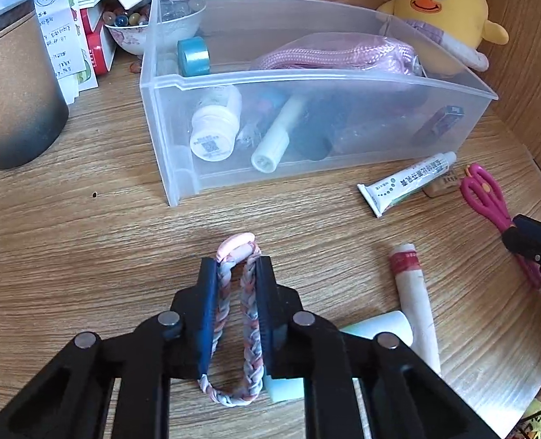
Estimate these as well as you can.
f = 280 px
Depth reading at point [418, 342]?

109 millimeters

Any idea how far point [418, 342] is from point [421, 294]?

24 millimeters

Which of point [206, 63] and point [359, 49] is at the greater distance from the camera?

point [206, 63]

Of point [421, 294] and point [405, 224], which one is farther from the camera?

point [405, 224]

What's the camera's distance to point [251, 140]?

126 millimeters

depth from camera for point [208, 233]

141 millimeters

